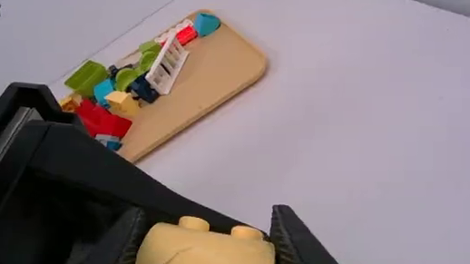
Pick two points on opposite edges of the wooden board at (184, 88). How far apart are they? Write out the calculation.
Physical size: about 21.1 cm
Edge pixels: (132, 124), (252, 43)
Size in the image = sqrt((252 - 132)^2 + (124 - 43)^2) = 145 px
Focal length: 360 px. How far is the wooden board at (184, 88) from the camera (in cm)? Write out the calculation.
Depth = focal length * physical size / size in the image = 360 * 21.1 / 145 = 52.4 cm
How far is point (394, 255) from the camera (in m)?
0.259
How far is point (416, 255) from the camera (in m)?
0.253
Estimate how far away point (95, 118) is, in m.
0.524
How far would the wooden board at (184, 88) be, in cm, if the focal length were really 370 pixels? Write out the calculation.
Depth = focal length * physical size / size in the image = 370 * 21.1 / 145 = 53.8 cm
